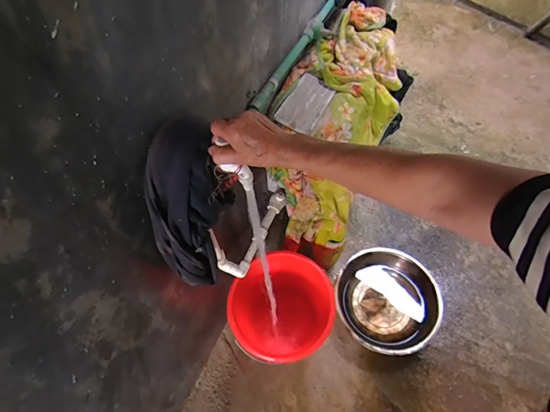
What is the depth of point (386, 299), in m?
1.151
